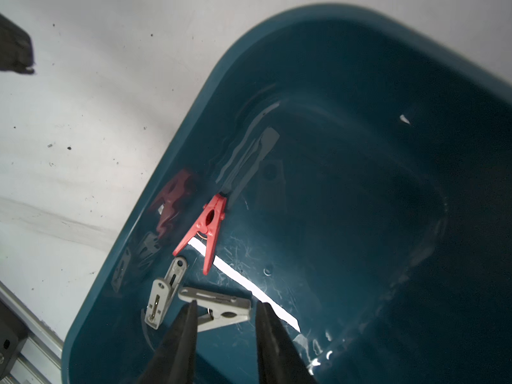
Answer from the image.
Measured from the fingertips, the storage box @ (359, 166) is 11.4 centimeters away.
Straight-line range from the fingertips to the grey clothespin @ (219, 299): 7.0 centimeters.
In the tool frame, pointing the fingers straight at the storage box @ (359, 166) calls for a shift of 8.2 centimeters to the right and 4.0 centimeters up.
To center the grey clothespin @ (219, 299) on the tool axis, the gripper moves 0.8 centimeters to the left and 5.1 centimeters down.
